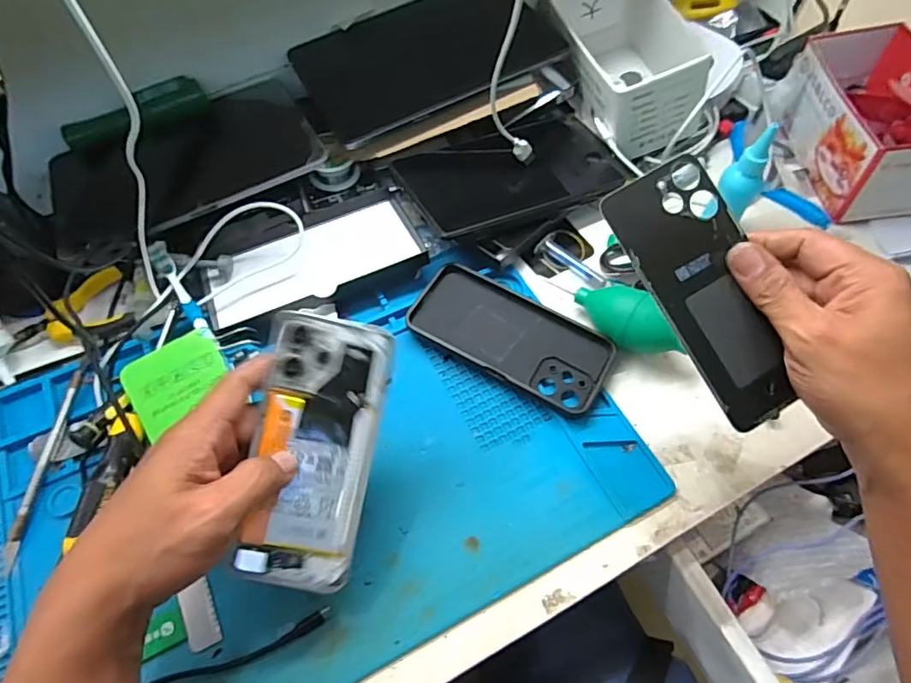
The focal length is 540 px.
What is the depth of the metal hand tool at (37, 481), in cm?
41.3
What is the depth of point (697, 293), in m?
0.322
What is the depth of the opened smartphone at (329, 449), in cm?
34.0
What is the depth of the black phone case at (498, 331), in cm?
46.7
